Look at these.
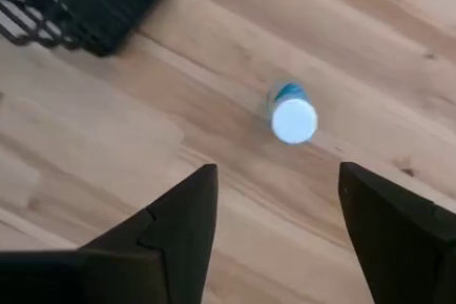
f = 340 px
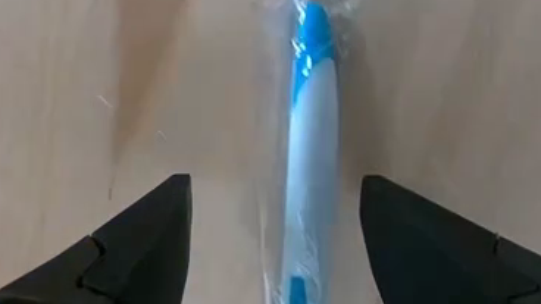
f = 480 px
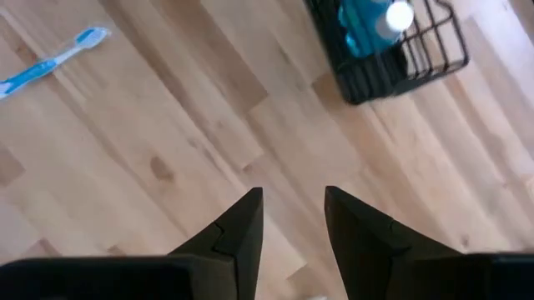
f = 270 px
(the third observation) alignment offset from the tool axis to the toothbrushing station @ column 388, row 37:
Right 86 millimeters / up 65 millimeters
